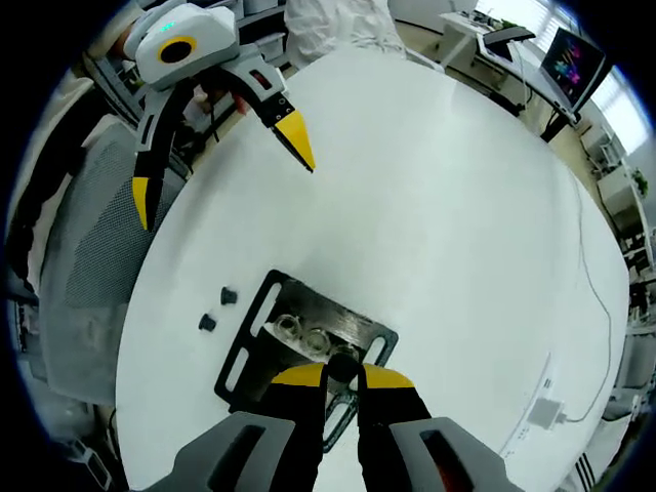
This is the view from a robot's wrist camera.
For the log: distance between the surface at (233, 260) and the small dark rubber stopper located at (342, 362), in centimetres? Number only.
15.3
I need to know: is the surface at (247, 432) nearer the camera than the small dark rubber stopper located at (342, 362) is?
yep
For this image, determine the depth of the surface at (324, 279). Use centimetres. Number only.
20.1
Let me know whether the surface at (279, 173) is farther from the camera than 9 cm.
yep
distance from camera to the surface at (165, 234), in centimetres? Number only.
21.1
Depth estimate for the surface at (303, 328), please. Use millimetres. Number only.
149
